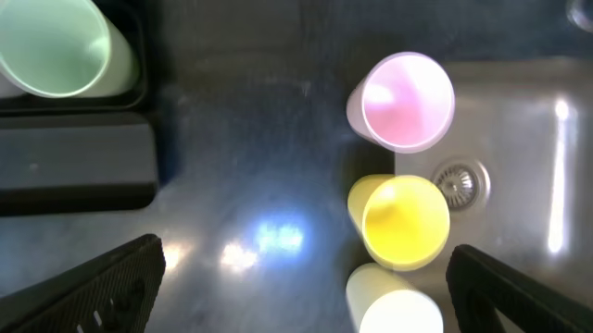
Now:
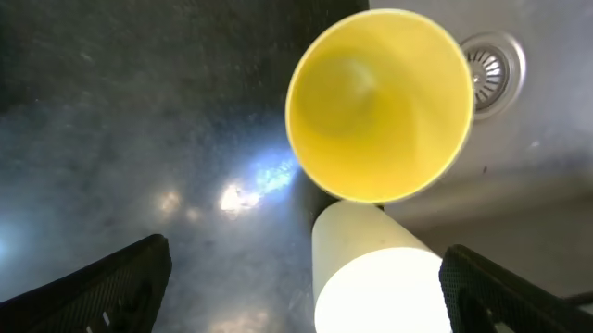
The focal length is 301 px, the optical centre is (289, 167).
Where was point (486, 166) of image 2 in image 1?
hidden
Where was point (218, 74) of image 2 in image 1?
[303, 189]
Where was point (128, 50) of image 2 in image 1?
[256, 170]
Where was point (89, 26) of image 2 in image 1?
[238, 155]
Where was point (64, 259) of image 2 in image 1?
[180, 293]
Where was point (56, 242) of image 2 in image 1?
[180, 280]
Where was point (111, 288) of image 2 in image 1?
on the gripper
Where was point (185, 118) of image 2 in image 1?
[278, 212]
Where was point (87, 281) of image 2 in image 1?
on the gripper
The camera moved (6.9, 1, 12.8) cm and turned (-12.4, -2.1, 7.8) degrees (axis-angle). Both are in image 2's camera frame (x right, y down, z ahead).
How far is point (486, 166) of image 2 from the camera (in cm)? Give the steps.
In image 1: hidden, so can't triangulate
Depth by eye ≈ 23.5 cm
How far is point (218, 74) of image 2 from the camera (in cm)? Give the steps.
In image 1: (303, 189)
Lens distortion: small
Without the rotation = (303, 189) rotated by (12.4, 2.1, -7.8) degrees = (313, 121)
Shift in x = 313 - 218 = 95 px
Pixels from centre = 313 - 289 = 24 px
Depth = (focal length · move right - pixels from centre · move ahead) / shift = (301 · 6.9 - 24 · 12.8) / 95 = (2076.9 - 307.2) / 95 = 1769.7 / 95 = 18.6 cm
